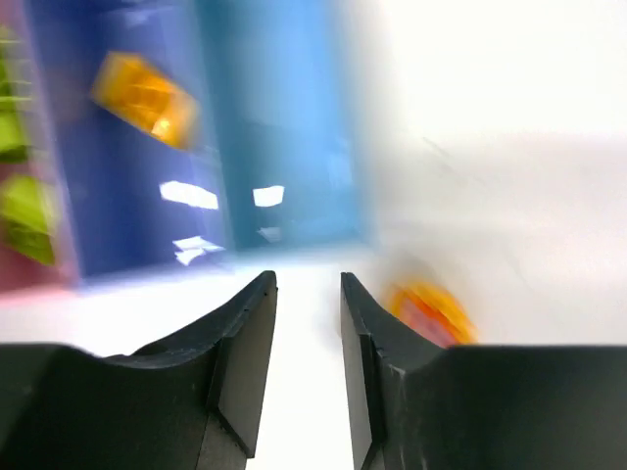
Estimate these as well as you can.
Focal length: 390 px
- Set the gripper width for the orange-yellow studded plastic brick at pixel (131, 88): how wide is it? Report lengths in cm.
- ~3.3 cm
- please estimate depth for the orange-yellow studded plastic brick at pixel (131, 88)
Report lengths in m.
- ~0.222 m
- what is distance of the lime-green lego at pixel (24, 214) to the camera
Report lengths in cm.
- ~21.1 cm
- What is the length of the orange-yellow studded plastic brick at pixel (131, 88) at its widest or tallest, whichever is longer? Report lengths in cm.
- ~6.5 cm
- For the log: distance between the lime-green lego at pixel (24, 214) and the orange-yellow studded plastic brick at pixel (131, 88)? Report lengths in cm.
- ~9.3 cm
